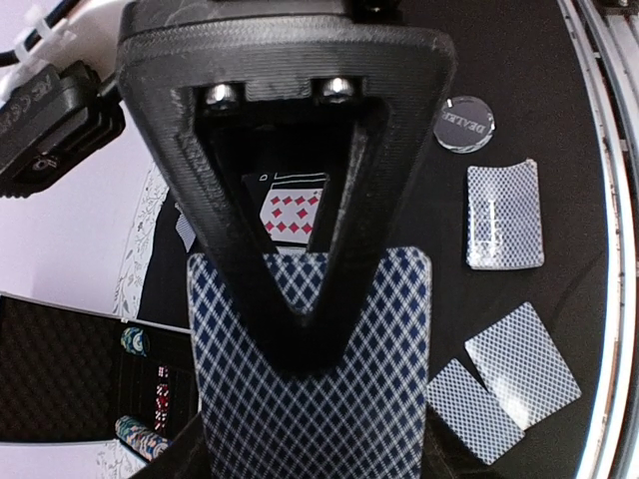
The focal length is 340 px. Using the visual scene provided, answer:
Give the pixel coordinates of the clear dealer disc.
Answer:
[464, 123]

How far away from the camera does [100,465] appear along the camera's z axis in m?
0.47

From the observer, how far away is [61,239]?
480 millimetres

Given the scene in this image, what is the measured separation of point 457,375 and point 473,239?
107mm

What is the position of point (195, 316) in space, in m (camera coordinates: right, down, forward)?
(-0.026, 0.018, 0.069)

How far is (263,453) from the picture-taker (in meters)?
0.07

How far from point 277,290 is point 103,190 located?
625mm

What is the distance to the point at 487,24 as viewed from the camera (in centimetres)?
30.3

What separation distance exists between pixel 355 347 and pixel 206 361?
0.106 feet

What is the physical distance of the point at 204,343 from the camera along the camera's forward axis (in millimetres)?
68

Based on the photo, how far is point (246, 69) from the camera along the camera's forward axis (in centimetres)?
5.1

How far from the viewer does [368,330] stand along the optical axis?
70mm

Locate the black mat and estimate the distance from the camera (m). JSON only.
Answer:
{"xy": [519, 46], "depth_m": 0.275}

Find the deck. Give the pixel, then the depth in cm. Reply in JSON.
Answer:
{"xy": [504, 218], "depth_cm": 24.2}

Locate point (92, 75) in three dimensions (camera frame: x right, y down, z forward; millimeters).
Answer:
(-71, -51, 83)

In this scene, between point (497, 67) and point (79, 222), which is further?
point (79, 222)

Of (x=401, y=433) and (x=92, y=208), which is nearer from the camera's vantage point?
(x=401, y=433)

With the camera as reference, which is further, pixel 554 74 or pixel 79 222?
pixel 79 222

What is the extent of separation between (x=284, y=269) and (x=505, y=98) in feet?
1.00

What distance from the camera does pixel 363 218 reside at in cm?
6.6
